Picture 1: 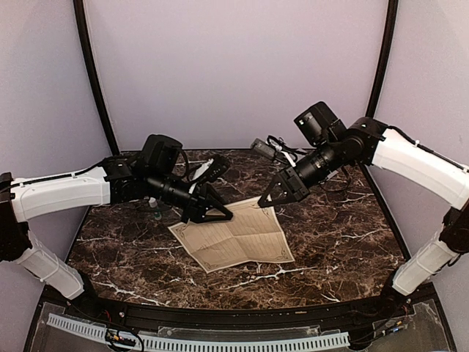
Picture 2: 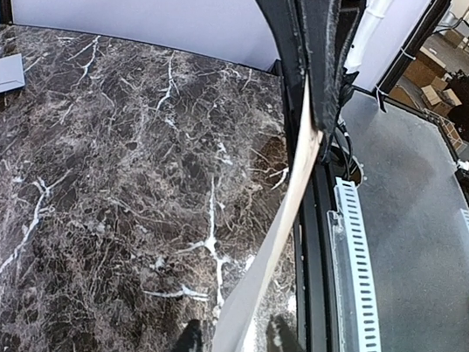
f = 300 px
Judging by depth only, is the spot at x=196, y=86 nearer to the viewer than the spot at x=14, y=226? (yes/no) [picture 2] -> no
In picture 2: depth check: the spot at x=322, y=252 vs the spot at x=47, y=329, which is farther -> spot at x=322, y=252
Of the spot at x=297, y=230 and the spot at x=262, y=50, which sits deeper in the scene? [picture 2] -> spot at x=262, y=50
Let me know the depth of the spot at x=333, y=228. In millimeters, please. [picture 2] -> 417
